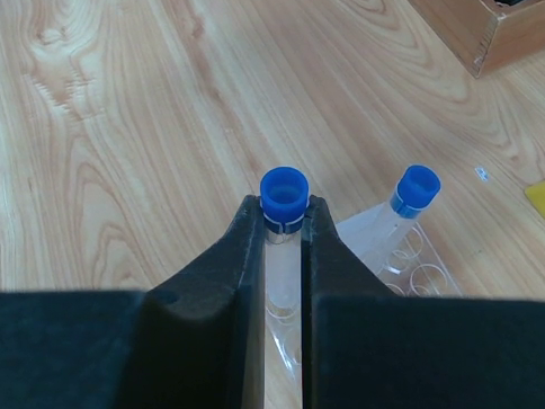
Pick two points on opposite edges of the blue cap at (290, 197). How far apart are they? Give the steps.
True size ≈ 1.2 cm
Edge pixels: (260, 197), (307, 197)
Apparent size = 307 − 260 = 47 px
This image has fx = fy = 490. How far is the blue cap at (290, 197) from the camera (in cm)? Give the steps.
Distance = focal length × true size ÷ apparent size = 490 × 1.2 ÷ 47 = 12.5 cm
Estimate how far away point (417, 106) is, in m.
0.281
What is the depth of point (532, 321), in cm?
3.3
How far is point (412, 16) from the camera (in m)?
0.319
